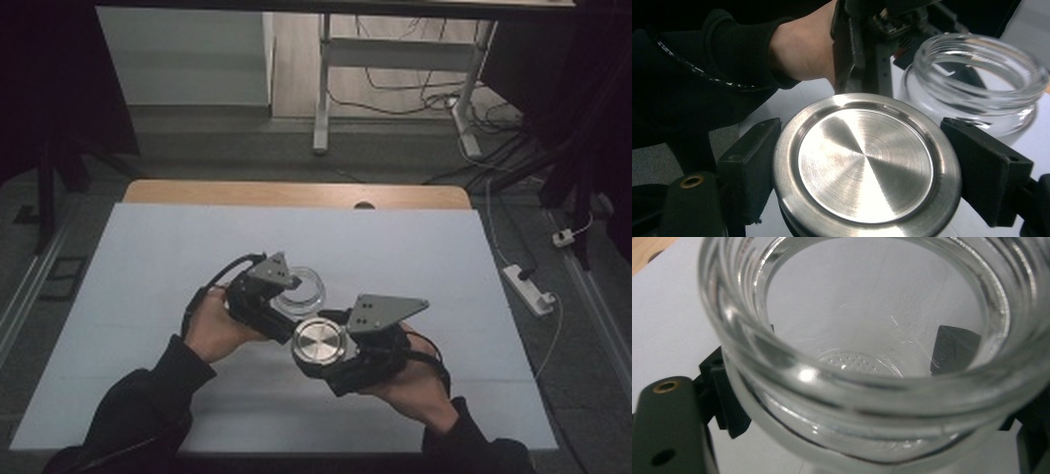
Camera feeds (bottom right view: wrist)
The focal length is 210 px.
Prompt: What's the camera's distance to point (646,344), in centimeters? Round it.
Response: Roughly 23 centimeters.

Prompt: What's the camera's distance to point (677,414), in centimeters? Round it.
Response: Roughly 6 centimeters.

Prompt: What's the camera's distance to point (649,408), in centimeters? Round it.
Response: Roughly 6 centimeters.

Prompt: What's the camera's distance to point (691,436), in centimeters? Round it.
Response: Roughly 5 centimeters.

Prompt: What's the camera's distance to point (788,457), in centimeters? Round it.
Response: Roughly 18 centimeters.

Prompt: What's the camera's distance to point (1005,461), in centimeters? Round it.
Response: Roughly 18 centimeters.

